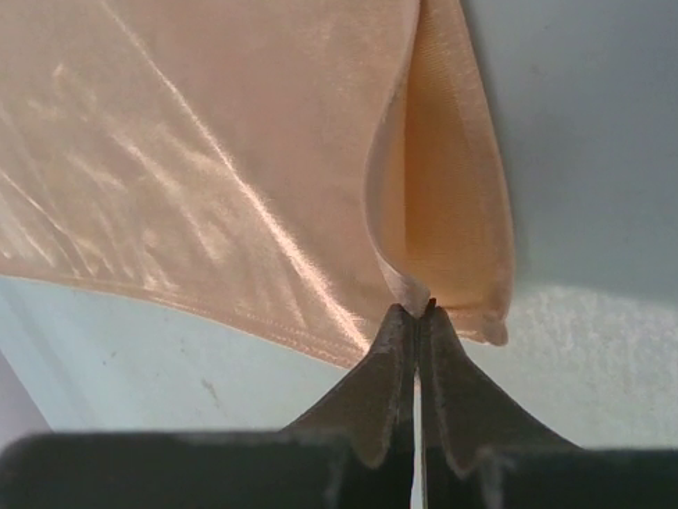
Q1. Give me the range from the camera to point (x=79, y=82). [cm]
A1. 24.7 centimetres

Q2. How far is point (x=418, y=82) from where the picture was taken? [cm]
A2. 12.8 centimetres

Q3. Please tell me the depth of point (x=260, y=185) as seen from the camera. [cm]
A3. 19.2 centimetres

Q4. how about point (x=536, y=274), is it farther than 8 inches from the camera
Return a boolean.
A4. False

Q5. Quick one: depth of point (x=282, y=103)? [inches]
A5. 6.5 inches

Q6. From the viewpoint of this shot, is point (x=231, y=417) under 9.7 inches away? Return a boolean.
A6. False

